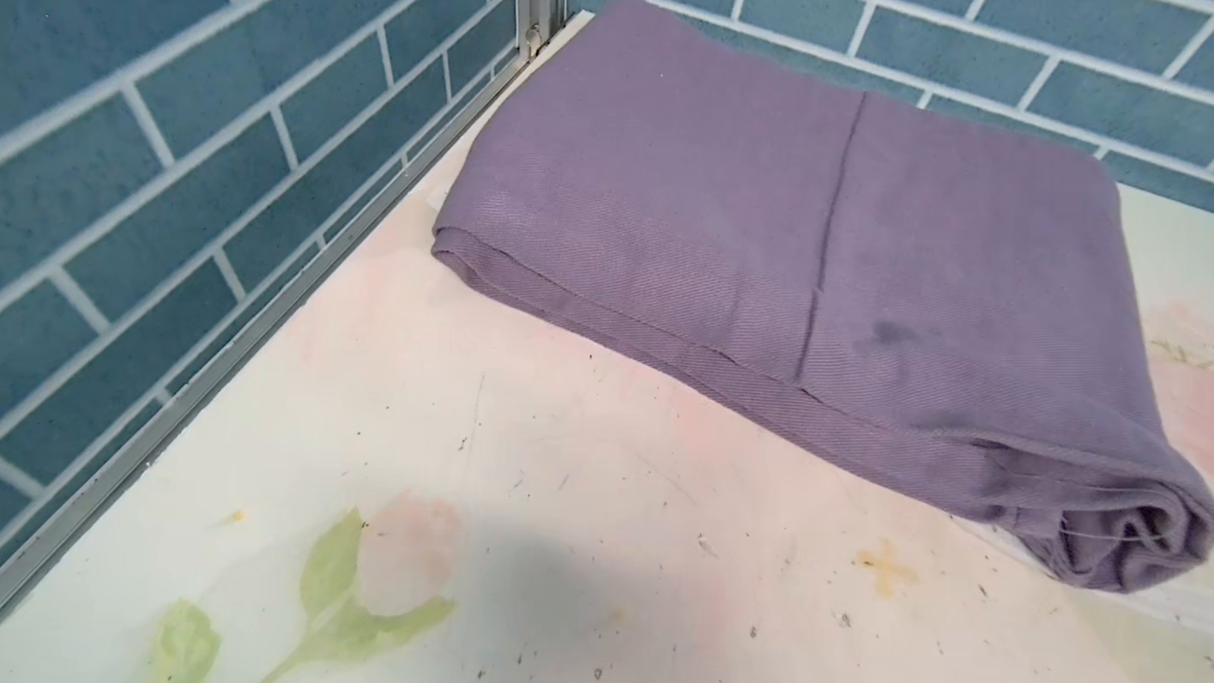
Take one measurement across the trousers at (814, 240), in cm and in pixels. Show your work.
Real span ≈ 33.9 cm
Edges: (513, 91), (1155, 408)
Span in pixels = √((1155 - 513)² + (408 - 91)²) = 716 px
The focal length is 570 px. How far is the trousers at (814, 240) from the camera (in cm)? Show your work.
Distance from the camera = focal length × real span / span in pixels = 570 × 33.9 / 716 = 27.0 cm
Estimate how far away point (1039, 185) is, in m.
0.344
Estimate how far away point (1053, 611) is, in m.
0.235
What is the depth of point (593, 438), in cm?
25.6
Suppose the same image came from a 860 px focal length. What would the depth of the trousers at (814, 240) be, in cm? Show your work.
Distance from the camera = focal length × real span / span in pixels = 860 × 33.9 / 716 = 40.7 cm
